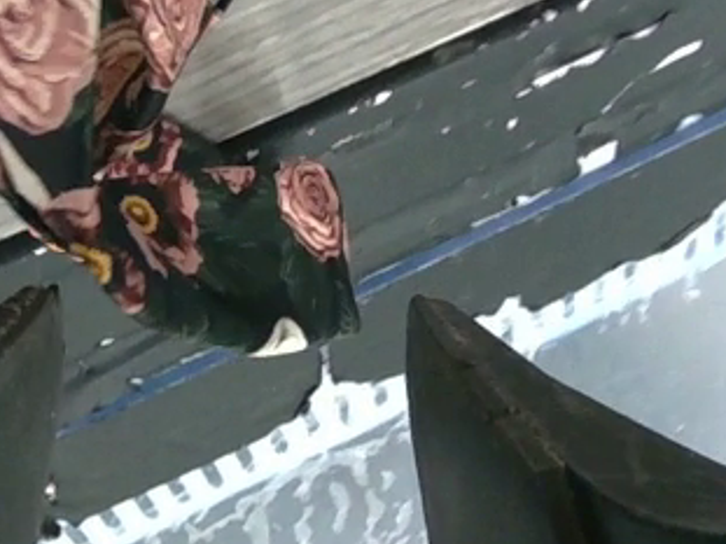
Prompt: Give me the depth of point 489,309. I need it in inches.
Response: Approx. 12.2 inches

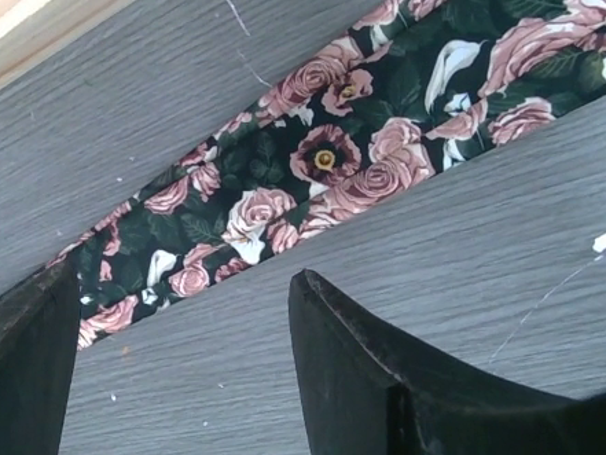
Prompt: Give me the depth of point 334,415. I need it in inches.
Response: Approx. 4.2 inches

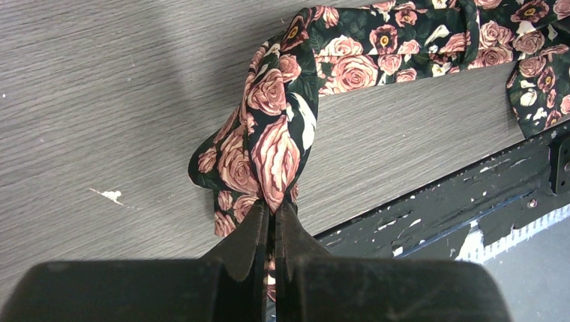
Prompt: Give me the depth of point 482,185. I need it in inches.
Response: Approx. 13.4 inches

